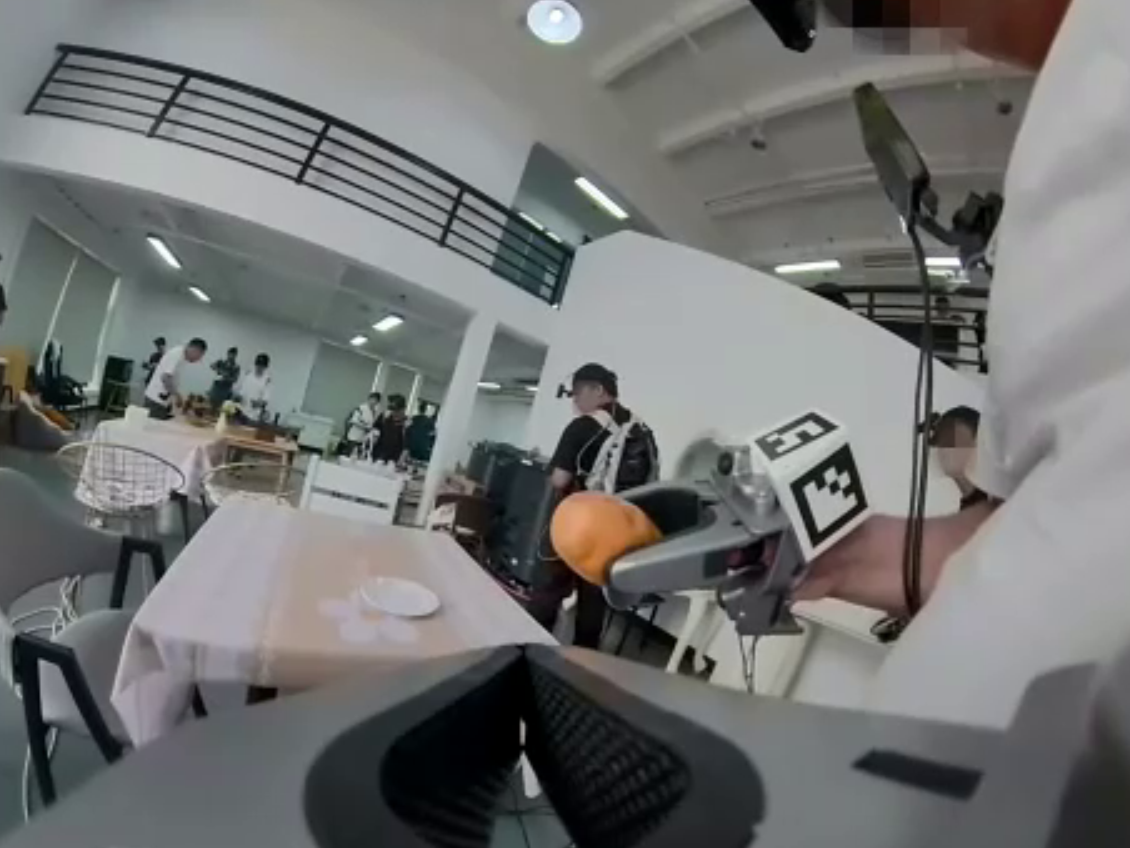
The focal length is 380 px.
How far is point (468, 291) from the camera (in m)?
3.69
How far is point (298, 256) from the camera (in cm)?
331.1
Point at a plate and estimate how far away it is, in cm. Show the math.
Pixel: (401, 596)
Edges: (363, 597), (436, 597)
Size in the image = 436 - 363 = 73 px
True size ≈ 14.1 cm
Depth = focal length × true size / size in the image = 380 × 14.1 / 73 = 73.4 cm
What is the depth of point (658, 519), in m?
0.29
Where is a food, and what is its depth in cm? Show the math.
Pixel: (593, 526)
Edges: (568, 563), (628, 503)
Size in the image = √((628 - 568)² + (563 - 503)²) = 85 px
True size ≈ 5.8 cm
Depth = focal length × true size / size in the image = 380 × 5.8 / 85 = 25.9 cm
